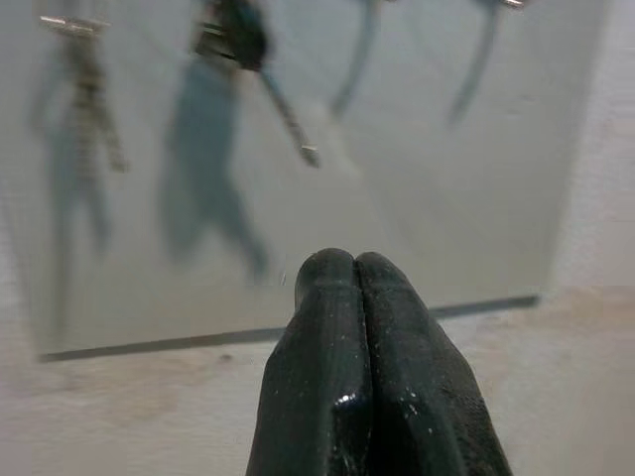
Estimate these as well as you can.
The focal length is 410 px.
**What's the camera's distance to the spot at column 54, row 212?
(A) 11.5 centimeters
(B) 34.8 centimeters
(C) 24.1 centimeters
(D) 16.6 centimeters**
D

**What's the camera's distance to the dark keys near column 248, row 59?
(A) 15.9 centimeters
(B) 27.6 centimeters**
A

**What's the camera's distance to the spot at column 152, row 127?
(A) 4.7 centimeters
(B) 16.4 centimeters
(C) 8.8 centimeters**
B

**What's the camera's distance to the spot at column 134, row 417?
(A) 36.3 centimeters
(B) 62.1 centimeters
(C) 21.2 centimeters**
C

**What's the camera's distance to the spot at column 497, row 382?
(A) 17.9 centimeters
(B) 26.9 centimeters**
B

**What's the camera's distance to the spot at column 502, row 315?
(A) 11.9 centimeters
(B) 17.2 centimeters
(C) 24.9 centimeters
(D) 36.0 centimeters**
C

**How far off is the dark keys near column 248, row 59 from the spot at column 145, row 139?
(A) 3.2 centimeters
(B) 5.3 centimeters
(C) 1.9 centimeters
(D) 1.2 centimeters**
B

